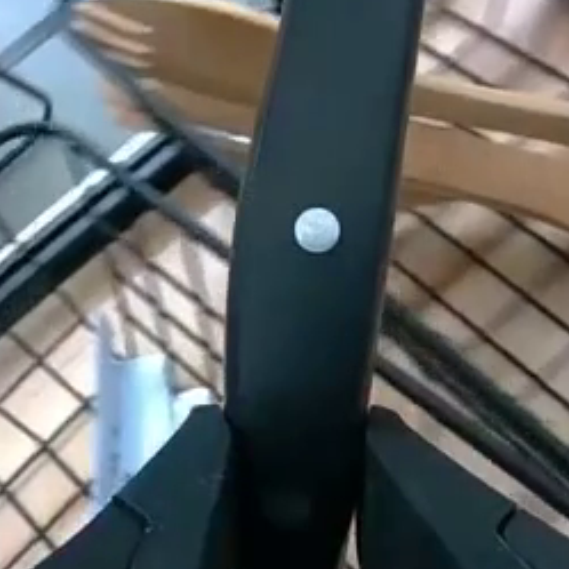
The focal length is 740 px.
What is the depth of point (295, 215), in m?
0.096
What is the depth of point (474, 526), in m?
0.071
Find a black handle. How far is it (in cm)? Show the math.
Location: (316, 206)
Opposite edges: (237, 233), (386, 252)
Size in the image = sqrt((386 - 237)^2 + (252 - 233)^2) = 150 px
Actual size ≈ 1.9 cm
Distance from the camera = focal length * actual size / size in the image = 740 * 1.9 / 150 = 9.4 cm
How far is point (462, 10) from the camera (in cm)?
38.2
